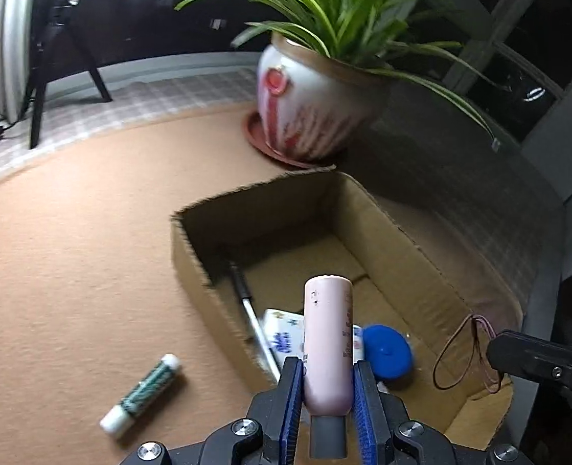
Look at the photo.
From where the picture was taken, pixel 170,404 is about 17.9 centimeters away.
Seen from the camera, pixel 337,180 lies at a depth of 29.8 centimeters.
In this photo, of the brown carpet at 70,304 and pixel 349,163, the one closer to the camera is the brown carpet at 70,304.
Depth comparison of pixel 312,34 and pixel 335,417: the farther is pixel 312,34.
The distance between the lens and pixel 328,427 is 9.4 centimeters.
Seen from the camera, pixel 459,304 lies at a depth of 23.2 centimeters.
